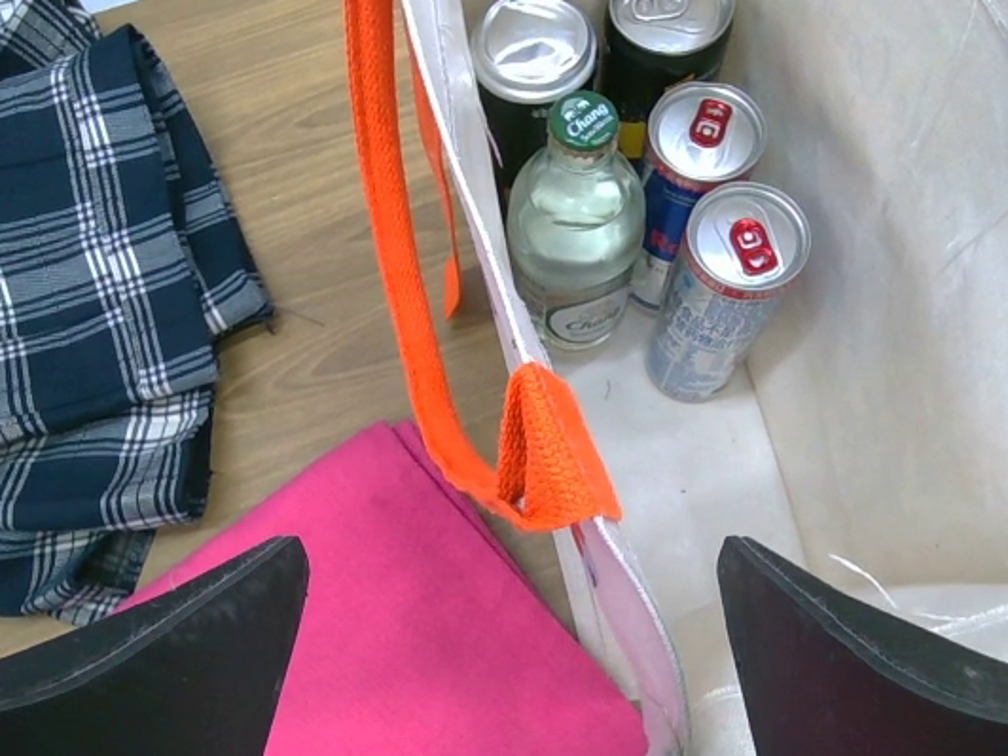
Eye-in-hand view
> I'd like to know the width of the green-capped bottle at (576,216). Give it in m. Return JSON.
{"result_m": 0.060}
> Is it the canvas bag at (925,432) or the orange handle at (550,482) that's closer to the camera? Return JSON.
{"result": "orange handle"}
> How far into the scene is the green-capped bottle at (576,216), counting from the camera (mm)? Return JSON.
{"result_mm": 315}
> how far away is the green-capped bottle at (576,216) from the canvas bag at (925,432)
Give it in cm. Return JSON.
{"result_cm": 16.4}
